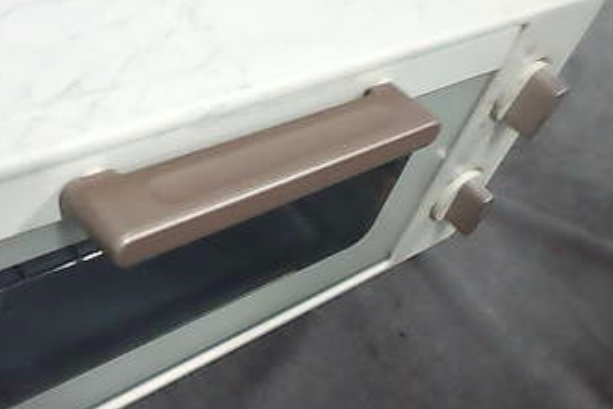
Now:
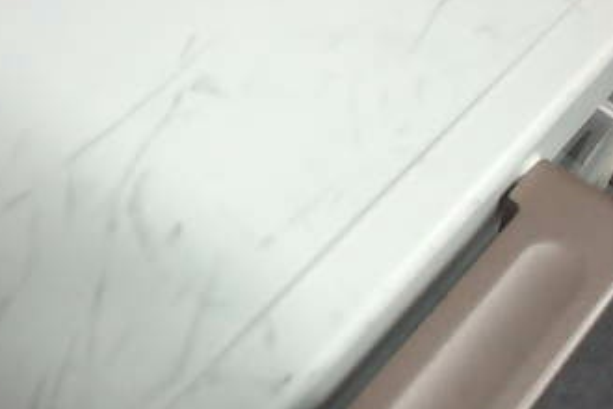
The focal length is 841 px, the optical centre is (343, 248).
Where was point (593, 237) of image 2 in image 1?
[404, 112]
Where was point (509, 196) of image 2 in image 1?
[372, 89]
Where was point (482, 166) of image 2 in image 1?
[358, 54]
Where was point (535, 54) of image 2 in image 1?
[398, 26]
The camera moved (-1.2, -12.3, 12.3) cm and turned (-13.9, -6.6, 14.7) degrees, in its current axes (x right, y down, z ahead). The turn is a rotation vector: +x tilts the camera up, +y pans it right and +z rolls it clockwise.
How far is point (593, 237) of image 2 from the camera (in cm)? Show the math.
Match in image 1: (404, 112)
Lens distortion: small
With the camera's turn undone = (404, 112) rotated by (13.9, 6.6, -14.7) degrees = (443, -137)
Disparity in y = -137 - 237 = -374 px
Pixels from centre = -137 - 248 = -385 px
Depth = (focal length · move down - pixels from centre · move ahead) / disparity = (841 · (-12.3) - (-385) · 12.3) / (-374) = (-10344.3 - (-4735.5)) / (-374) = -5608.8 / (-374) = 15.0 cm
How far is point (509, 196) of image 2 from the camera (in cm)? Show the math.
Match in image 1: (372, 89)
Lens distortion: small
With the camera's turn undone = (372, 89) rotated by (13.9, 6.6, -14.7) degrees = (403, -153)
Disparity in y = -153 - 196 = -349 px
Pixels from centre = -153 - 248 = -401 px
Depth = (focal length · move down - pixels from centre · move ahead) / disparity = (841 · (-12.3) - (-401) · 12.3) / (-349) = (-10344.3 - (-4932.3)) / (-349) = -5412 / (-349) = 15.5 cm
